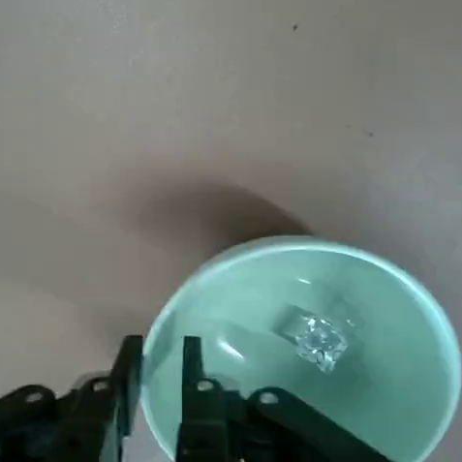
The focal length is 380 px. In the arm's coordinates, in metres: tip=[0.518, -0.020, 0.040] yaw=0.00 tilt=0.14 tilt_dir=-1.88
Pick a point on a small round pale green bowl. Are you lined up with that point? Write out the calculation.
Small round pale green bowl: pixel (391, 389)
Where the gripper would land: (164, 354)
Gap right in the picture ≈ 0.100 m
Gap up in the picture ≈ -0.021 m
Picture right, in the arm's axes = (cos(yaw), sin(yaw)) = (cos(0.00), sin(0.00)) = (1.000, 0.000)
Picture up, in the arm's axes = (-sin(yaw), cos(yaw)) = (0.000, 1.000)
Move = gap right × picture right + gap up × picture up = 0.100 × (1.000, 0.000) + (-0.021) × (0.000, 1.000) = (0.100, -0.021) m
Target = tip + move = (0.518, -0.020) + (0.100, -0.021) = (0.618, -0.041) m
Length of the move = √(0.100² + (-0.021)²) = 0.102 m
Lined up (within 0.02 m)? 0.102 ≥ 0.02, so no
